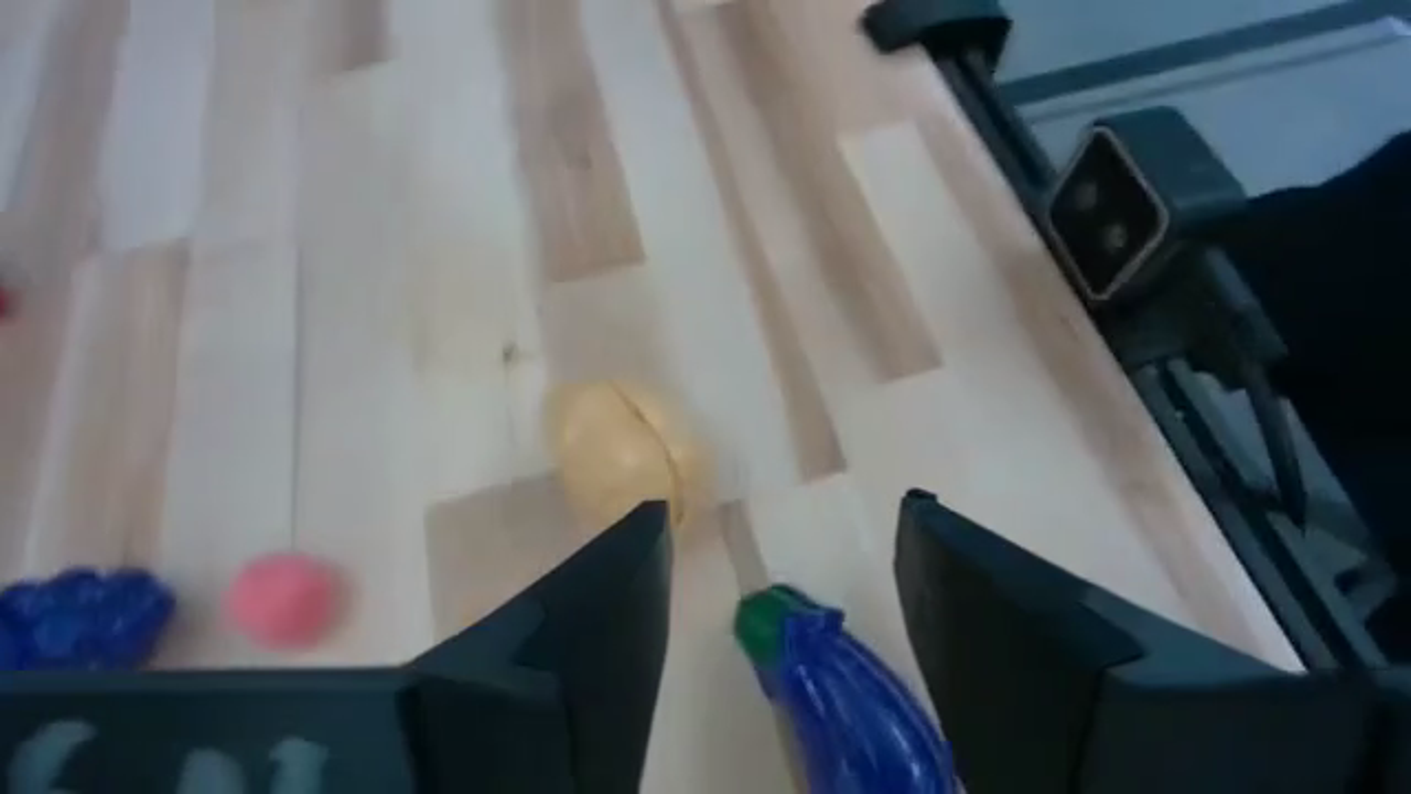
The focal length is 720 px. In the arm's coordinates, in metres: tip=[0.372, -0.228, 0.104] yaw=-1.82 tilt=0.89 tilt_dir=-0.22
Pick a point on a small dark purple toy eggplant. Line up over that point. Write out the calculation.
Small dark purple toy eggplant: pixel (849, 689)
Spot straight below the gripper: (765, 654)
Error right in the picture: about 0.020 m
Error up in the picture: about -0.010 m
Picture right, in the arm's axes = (cos(yaw), sin(yaw)) = (cos(-1.82), sin(-1.82)) = (-0.247, -0.969)
Picture up, in the arm's axes = (-sin(yaw), cos(yaw)) = (0.969, -0.247)
Move = error right * picture right + error up * picture up = 0.020 * (-0.247, -0.969) + (-0.010) * (0.969, -0.247) = (-0.015, -0.017) m
Target = tip + move = (0.372, -0.228) + (-0.015, -0.017) = (0.357, -0.245) m
Length of the move = sqrt((-0.015)^2 + (-0.017)^2) = 0.023 m
Lined up to begin with (within 0.02 m)? 0.023 >= 0.02, so no
